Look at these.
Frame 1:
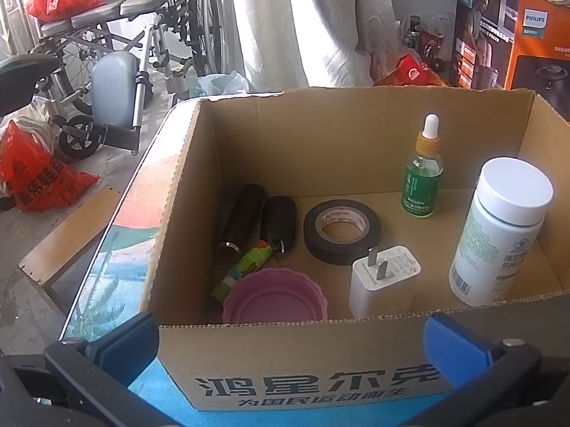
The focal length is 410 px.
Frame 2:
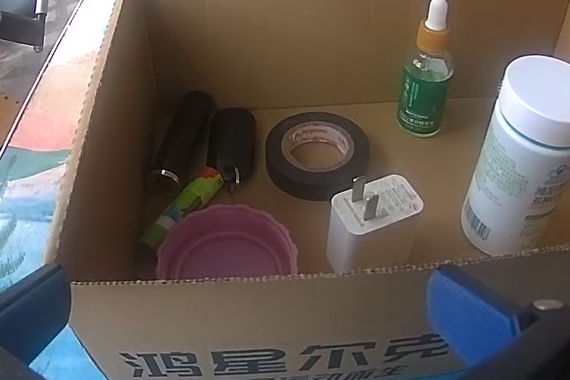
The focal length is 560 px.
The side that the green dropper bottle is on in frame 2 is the right.
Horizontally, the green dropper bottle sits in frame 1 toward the right.
